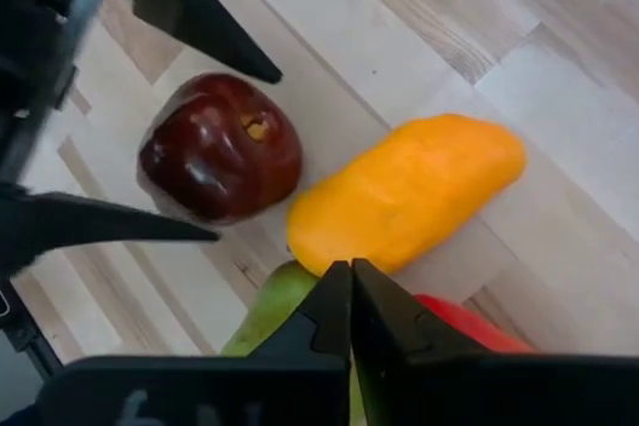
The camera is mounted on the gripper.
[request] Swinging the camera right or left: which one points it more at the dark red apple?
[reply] left
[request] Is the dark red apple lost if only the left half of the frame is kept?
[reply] no
